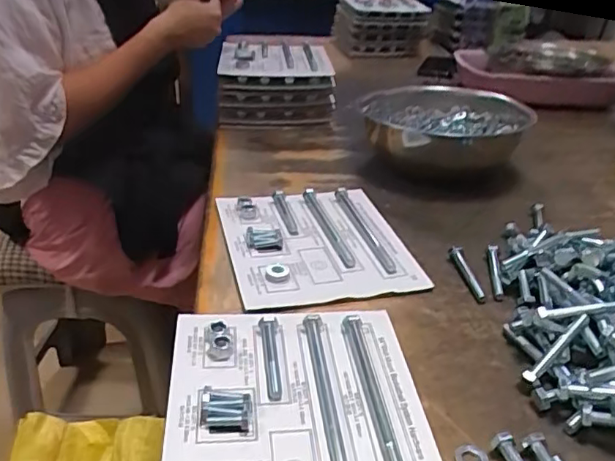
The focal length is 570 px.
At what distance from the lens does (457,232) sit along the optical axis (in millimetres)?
718

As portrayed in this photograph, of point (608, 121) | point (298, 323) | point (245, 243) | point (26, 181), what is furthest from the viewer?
point (608, 121)

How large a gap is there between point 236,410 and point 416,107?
717 millimetres

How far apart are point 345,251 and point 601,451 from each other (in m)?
0.308

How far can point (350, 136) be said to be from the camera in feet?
3.410

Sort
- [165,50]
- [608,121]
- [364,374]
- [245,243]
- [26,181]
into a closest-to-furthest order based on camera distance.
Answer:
1. [364,374]
2. [245,243]
3. [26,181]
4. [165,50]
5. [608,121]

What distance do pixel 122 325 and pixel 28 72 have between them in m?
0.475

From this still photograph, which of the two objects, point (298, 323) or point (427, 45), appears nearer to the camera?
point (298, 323)

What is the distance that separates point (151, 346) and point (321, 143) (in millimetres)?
467

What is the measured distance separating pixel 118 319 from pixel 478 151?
2.194 ft

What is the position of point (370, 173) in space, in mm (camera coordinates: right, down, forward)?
(92, -83, 833)

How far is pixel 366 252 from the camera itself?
25.04 inches

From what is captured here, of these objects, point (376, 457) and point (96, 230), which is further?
point (96, 230)

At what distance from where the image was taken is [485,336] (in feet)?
1.717

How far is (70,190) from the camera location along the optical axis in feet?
2.921

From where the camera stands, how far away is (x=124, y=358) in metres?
1.528

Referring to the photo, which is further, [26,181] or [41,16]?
[26,181]

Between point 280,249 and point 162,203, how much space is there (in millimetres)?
569

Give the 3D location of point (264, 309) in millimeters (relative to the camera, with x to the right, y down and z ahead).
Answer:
(-40, 73, 529)

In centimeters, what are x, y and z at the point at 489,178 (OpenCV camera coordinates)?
(26.3, -7.6, 82.2)

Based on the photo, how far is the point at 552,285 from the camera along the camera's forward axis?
21.59 inches

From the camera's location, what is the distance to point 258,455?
39.1 cm

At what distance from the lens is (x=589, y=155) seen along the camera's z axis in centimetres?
100.3
